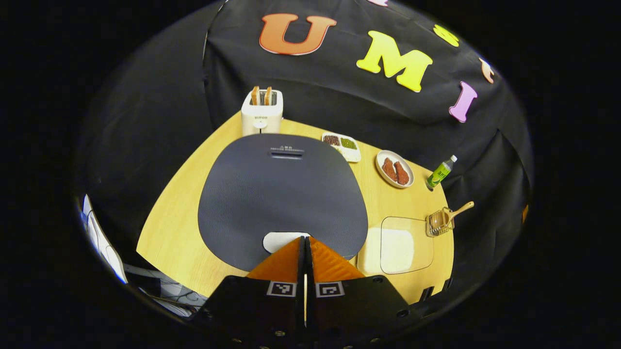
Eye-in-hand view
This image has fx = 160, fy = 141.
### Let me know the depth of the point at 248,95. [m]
Approximately 0.379 metres.

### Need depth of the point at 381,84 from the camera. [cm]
Approximately 48.8 centimetres.

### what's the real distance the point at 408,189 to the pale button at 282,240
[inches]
Approximately 21.3 inches.

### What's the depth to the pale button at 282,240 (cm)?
Approximately 13.3 centimetres.

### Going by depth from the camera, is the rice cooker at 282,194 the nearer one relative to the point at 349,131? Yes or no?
Yes.

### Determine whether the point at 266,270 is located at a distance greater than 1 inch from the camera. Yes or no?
Yes.

